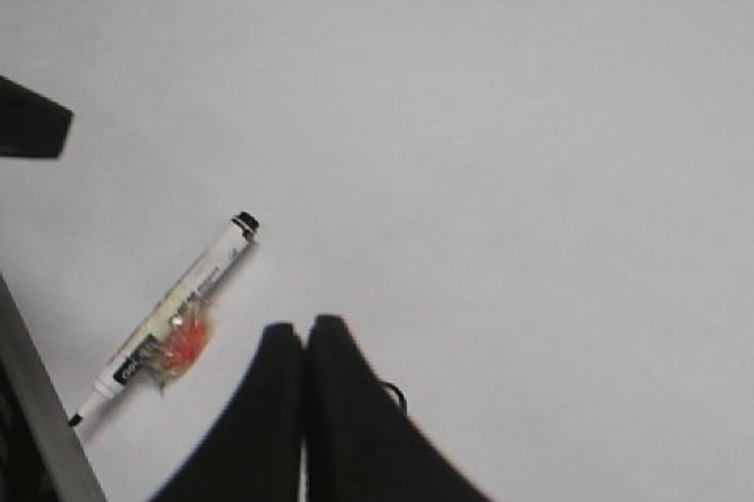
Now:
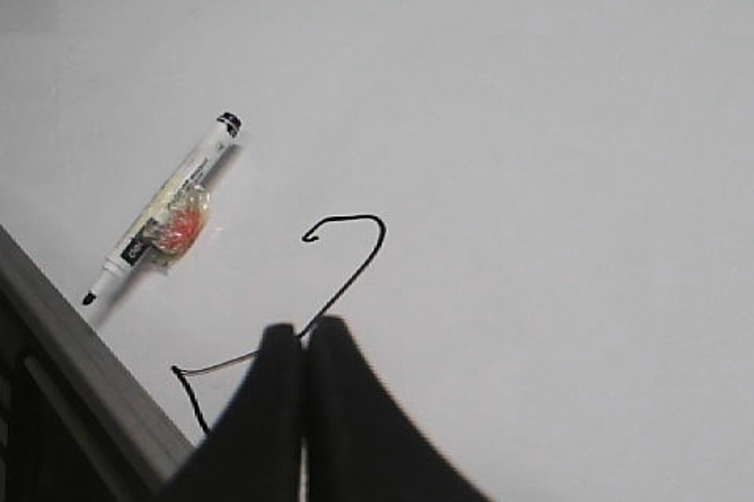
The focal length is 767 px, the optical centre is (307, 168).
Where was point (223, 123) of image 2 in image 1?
[239, 225]
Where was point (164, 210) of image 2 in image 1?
[164, 326]
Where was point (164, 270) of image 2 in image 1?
[160, 390]
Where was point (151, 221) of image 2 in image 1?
[149, 338]
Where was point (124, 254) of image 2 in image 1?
[117, 375]
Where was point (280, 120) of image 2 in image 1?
[304, 221]
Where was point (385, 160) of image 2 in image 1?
[416, 316]
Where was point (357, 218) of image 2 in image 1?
hidden
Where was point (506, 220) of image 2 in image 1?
[549, 448]
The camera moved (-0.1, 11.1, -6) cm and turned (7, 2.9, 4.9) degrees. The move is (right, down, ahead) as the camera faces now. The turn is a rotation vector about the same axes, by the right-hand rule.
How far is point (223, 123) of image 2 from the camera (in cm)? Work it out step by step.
In image 1: (239, 225)
Lens distortion: small
Without the rotation = (239, 225) rotated by (-7, -2.9, -4.9) degrees = (207, 329)
Disparity in y = 329 − 123 = 206 px
Pixels from centre = 329 − 168 = 161 px
Depth = (focal length × move down − pixels from centre × move ahead) / disparity = (767 × 11.1 − 161 × (-6)) / 206 = (8513.7 − (-966)) / 206 = 9479.7 / 206 = 46.0 cm
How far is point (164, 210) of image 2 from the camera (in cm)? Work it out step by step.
In image 1: (164, 326)
Lens distortion: small
Without the rotation = (164, 326) rotated by (-7, -2.9, -4.9) degrees = (137, 443)
Disparity in y = 443 − 210 = 233 px
Pixels from centre = 443 − 168 = 275 px
Depth = (focal length × move down − pixels from centre × move ahead) / disparity = (767 × 11.1 − 275 × (-6)) / 233 = (8513.7 − (-1650)) / 233 = 10163.7 / 233 = 43.6 cm
